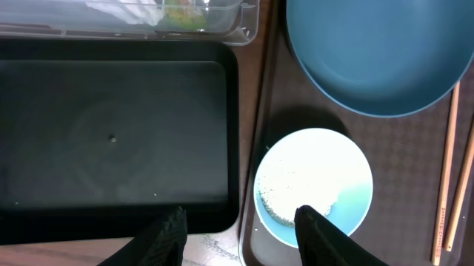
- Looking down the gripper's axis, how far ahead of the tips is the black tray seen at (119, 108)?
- 6.8 in
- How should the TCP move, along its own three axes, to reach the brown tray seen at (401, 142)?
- 7.8 in to the right; 2.6 in down; 7.4 in forward
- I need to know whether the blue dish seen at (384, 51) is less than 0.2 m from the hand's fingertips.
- No
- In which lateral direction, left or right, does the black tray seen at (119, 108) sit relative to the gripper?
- Left
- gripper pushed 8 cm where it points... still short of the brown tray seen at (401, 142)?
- Yes
